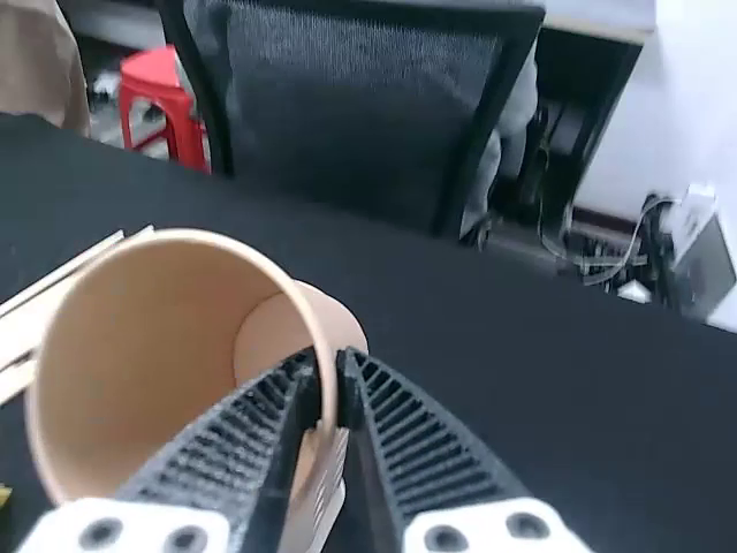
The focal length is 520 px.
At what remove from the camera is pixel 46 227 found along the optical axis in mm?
526

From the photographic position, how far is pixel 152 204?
1.837 feet

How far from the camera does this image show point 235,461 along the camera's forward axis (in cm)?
9.3

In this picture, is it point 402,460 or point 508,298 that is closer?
point 402,460

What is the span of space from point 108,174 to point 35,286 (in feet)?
0.57

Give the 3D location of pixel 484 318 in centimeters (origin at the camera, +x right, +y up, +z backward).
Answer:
(10.9, -4.4, -46.8)

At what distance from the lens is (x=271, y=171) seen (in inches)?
31.11

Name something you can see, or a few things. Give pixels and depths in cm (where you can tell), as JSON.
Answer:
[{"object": "held cup", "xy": [138, 356]}, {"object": "red stool", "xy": [157, 86], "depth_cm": 139.8}, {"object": "black office chair", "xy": [356, 103], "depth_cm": 68.0}]

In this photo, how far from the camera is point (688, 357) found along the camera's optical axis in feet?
1.47

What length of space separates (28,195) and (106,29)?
1.97 metres

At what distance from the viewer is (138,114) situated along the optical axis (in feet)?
6.06

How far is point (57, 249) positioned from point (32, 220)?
0.06m

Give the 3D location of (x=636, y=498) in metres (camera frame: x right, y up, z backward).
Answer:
(0.188, -0.157, -0.360)

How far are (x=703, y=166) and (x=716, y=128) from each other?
10.7 centimetres

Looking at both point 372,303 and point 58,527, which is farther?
point 372,303

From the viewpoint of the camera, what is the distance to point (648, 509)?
355mm

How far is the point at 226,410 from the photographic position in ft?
0.34
